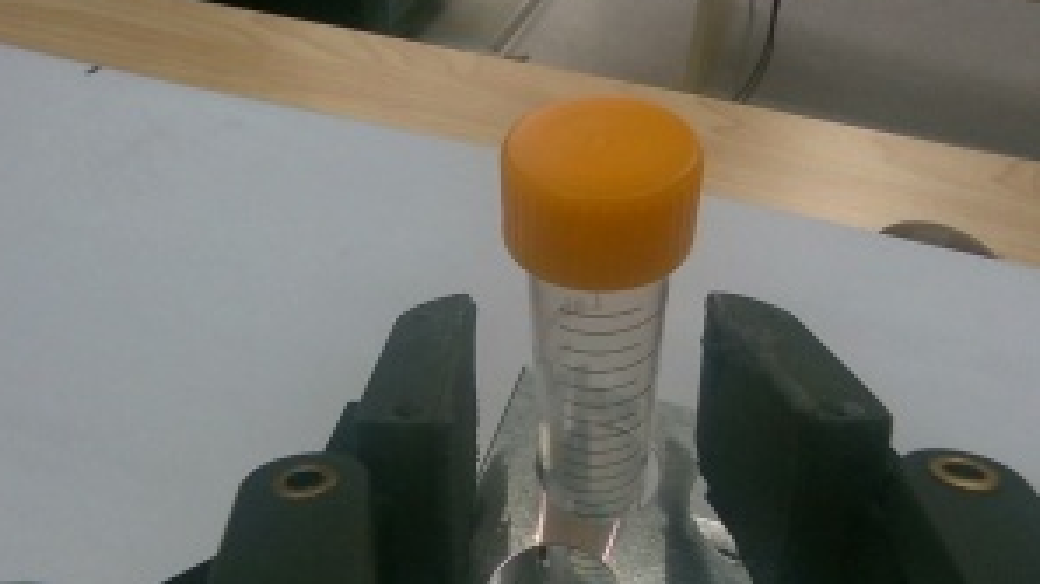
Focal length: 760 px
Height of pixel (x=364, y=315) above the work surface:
0.0 in
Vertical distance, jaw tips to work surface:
3.3 in
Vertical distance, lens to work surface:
6.8 in
